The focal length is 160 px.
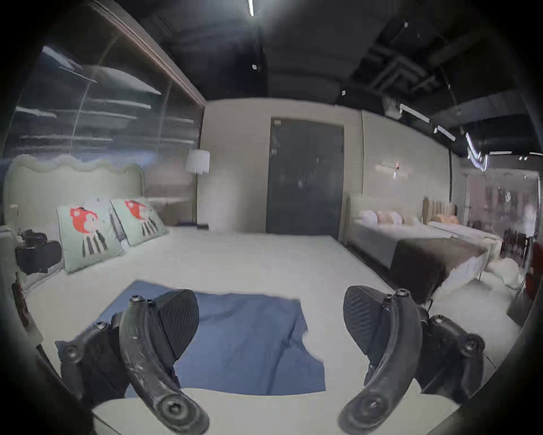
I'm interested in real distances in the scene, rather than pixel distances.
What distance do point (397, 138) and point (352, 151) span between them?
133.5cm

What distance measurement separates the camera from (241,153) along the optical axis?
9.148ft

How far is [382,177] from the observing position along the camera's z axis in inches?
108.76

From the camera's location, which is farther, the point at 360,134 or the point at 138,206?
the point at 360,134

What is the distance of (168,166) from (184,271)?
1.941m

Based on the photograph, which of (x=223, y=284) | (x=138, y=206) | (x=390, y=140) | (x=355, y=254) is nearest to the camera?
(x=223, y=284)

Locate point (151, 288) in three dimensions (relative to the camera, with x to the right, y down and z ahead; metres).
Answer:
(-0.450, 0.265, 0.456)

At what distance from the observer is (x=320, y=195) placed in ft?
9.486

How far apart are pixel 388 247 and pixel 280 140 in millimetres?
2459

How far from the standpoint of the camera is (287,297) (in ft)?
1.752

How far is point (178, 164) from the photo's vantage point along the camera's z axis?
218.8 cm

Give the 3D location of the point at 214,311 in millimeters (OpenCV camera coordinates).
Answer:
(-167, 275, 403)

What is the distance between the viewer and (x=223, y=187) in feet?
9.447

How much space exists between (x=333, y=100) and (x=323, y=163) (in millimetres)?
1321

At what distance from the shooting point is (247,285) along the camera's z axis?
1.949ft

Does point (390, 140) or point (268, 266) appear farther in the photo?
point (390, 140)

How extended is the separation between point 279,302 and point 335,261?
0.519 m

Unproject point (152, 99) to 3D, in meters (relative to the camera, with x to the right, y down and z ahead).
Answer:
(-1.451, -1.441, 1.240)

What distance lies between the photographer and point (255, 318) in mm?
396

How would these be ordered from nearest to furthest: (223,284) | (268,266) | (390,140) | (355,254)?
1. (223,284)
2. (268,266)
3. (355,254)
4. (390,140)

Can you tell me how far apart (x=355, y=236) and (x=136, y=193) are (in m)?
3.140

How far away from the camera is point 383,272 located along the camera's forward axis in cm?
158.4

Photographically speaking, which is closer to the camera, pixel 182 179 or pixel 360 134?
pixel 182 179
